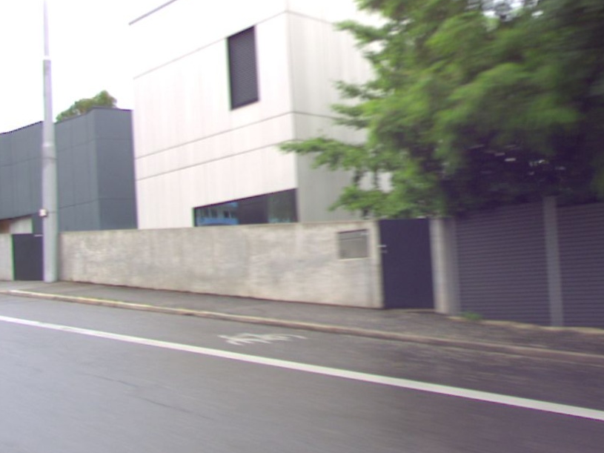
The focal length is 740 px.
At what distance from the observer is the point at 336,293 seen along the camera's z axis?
13.2 meters

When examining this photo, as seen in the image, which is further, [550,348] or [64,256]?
[64,256]

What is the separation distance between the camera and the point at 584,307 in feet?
31.5

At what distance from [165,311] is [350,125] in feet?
19.0

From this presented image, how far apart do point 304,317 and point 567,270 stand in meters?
4.40

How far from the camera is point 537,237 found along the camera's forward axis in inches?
402

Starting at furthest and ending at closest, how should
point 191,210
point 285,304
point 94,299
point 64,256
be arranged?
point 64,256
point 191,210
point 94,299
point 285,304

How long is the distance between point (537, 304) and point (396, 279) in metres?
2.61

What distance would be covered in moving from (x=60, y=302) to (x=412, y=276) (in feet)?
30.6

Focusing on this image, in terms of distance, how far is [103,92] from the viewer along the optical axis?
29.2 m

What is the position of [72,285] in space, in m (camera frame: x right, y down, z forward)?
(-6.04, 1.54, 21.16)

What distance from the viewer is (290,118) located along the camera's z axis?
16.9m

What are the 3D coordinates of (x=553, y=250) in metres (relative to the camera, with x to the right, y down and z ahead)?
(3.51, 0.33, 9.94)

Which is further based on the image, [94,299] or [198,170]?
[198,170]

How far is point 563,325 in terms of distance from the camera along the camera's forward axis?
9878 mm

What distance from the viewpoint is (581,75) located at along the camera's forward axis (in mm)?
7783

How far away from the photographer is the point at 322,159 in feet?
49.3

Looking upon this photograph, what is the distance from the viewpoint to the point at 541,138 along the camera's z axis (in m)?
10.6

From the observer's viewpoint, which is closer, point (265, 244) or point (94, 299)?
point (265, 244)

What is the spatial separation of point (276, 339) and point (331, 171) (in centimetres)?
723

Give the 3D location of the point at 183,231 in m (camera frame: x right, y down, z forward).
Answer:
(-2.57, 0.12, 17.09)

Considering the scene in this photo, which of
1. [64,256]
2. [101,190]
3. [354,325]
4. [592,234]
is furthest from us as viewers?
[101,190]

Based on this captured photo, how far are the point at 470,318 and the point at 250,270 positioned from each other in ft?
18.5
